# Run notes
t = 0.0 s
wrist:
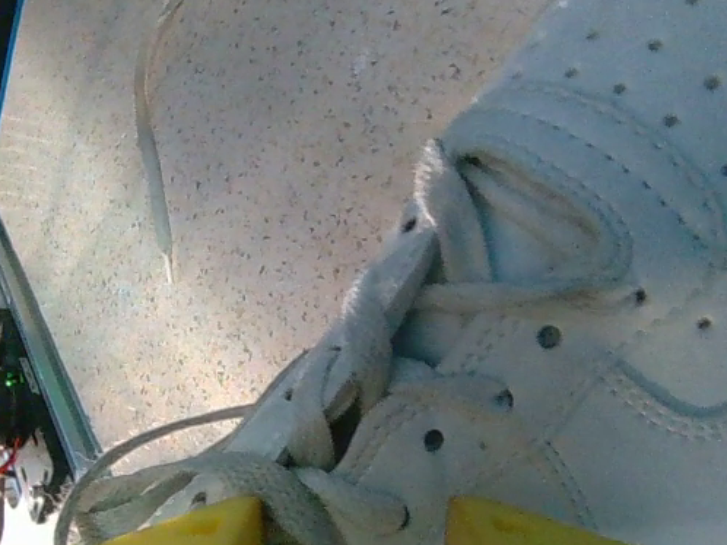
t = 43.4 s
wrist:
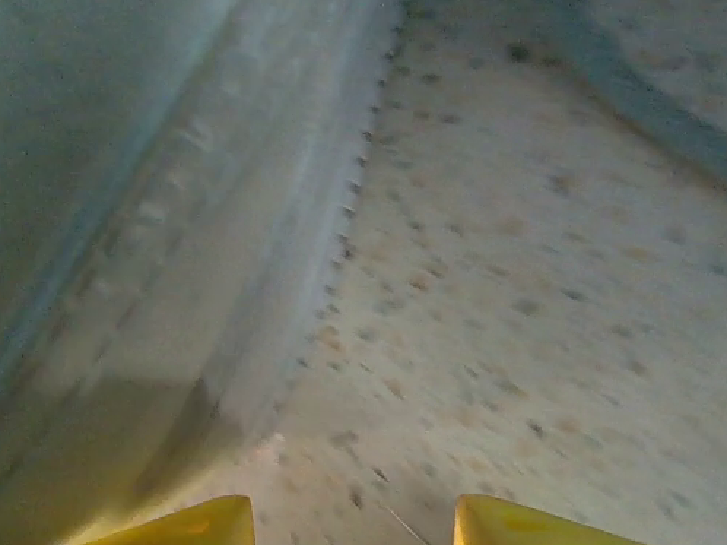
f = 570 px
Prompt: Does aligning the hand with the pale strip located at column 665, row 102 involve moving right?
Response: Yes.

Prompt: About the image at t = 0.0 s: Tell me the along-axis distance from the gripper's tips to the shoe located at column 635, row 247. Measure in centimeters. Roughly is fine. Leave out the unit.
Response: 1

